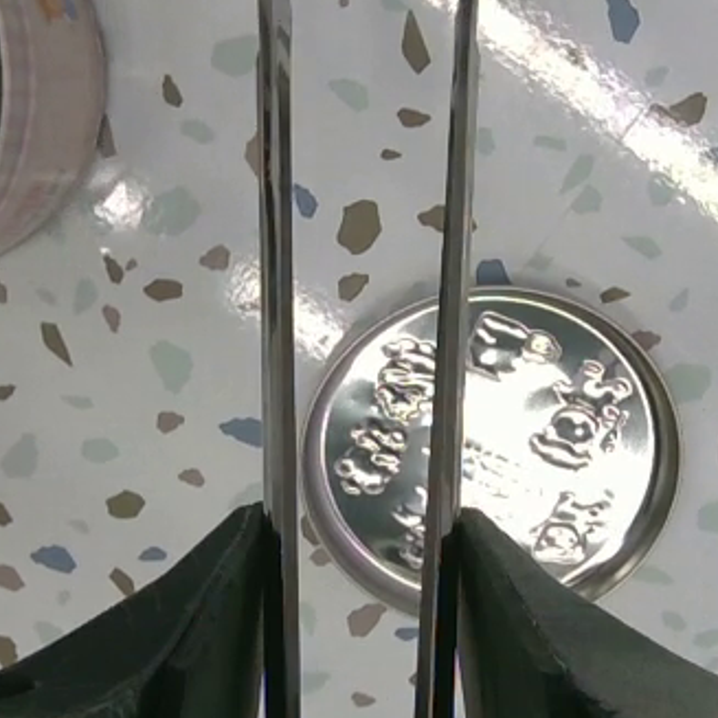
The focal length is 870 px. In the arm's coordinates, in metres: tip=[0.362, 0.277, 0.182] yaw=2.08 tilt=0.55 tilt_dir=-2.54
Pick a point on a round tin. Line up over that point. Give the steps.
Round tin: at (567, 409)
Where the gripper would land: (390, 320)
Error right in the picture ≈ 0.065 m
Error up in the picture ≈ -0.033 m
Picture right, in the arm's axes = (cos(yaw), sin(yaw)) = (cos(2.08), sin(2.08)) = (-0.487, 0.873)
Picture up, in the arm's axes = (-sin(yaw), cos(yaw)) = (-0.873, -0.487)
Move = error right × picture right + error up × picture up = 0.065 × (-0.487, 0.873) + (-0.033) × (-0.873, -0.487) = (-0.003, 0.073) m
Goal = tip + move = (0.362, 0.277) + (-0.003, 0.073) = (0.359, 0.350) m
Length of the move = √((-0.003)² + 0.073²) = 0.073 m
Lined up before moving (within 0.02 m)? 0.073 ≥ 0.02, so no
